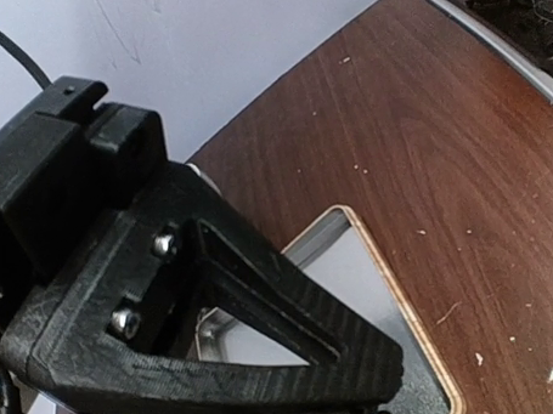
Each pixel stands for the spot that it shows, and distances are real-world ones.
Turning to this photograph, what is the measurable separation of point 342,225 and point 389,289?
0.249 ft

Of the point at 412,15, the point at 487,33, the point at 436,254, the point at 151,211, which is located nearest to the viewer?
the point at 151,211

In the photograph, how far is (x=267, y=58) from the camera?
52.6 cm

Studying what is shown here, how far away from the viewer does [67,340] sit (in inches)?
3.00

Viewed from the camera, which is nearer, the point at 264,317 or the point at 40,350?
the point at 40,350

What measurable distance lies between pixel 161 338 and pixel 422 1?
397 mm

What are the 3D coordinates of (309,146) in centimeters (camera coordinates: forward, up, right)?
(36.9, 5.5, 3.0)

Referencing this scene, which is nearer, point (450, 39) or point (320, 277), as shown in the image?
point (320, 277)

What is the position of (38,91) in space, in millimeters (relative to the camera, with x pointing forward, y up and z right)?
(501, 164, -340)

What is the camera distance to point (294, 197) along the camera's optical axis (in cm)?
34.9

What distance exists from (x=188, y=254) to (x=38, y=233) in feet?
0.131

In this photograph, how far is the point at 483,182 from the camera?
0.230 metres

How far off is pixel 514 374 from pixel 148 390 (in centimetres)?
17.5

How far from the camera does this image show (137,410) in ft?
0.257

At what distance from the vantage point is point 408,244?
0.815ft

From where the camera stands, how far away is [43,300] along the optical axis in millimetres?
81

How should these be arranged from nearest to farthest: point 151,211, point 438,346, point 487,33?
1. point 151,211
2. point 438,346
3. point 487,33

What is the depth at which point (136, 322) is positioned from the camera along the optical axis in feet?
0.284

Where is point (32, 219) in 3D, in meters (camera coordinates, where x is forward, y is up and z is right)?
(0.080, -0.002, -0.054)

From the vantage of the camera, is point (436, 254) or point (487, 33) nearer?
point (436, 254)

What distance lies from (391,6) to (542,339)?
0.364m

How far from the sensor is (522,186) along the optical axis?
8.26 inches

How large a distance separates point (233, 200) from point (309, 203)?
108mm
